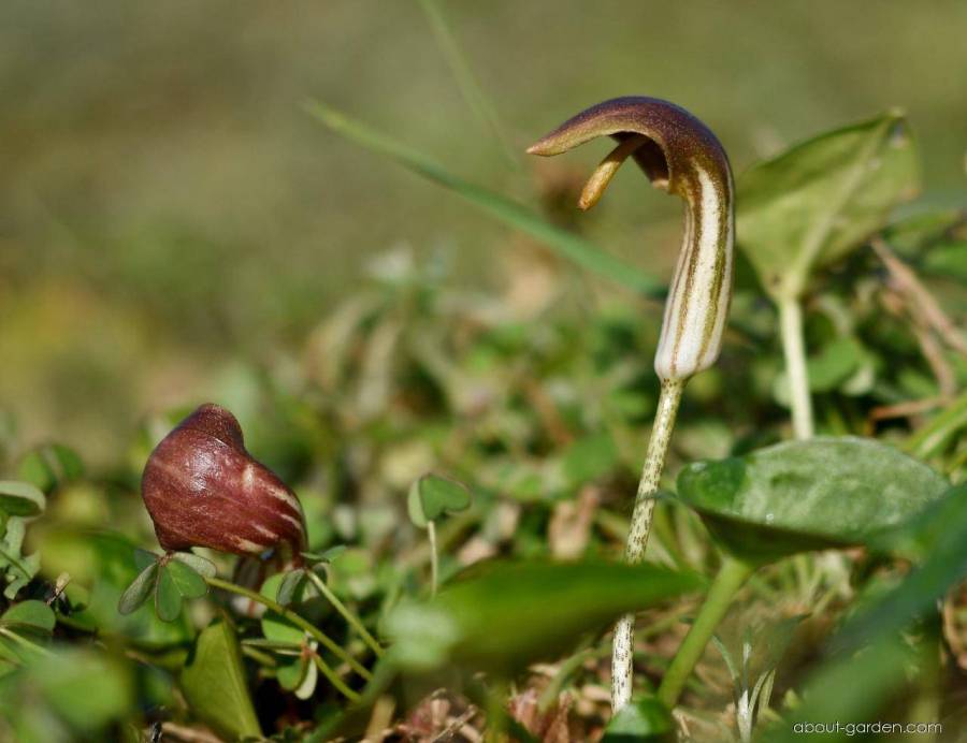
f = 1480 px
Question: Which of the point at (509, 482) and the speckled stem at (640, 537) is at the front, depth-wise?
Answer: the speckled stem at (640, 537)

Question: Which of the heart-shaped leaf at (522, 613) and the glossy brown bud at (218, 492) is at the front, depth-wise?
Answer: the heart-shaped leaf

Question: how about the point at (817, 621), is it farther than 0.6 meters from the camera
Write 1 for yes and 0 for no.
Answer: 0

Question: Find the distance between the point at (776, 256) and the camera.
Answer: about 14.7 inches

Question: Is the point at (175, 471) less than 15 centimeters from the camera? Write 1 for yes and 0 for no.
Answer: 0

